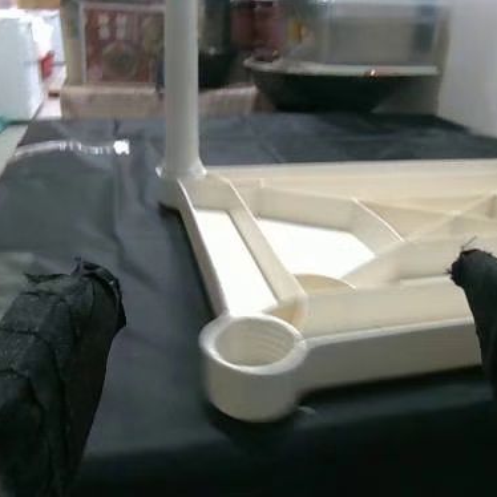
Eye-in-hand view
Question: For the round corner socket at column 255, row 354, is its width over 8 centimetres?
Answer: No

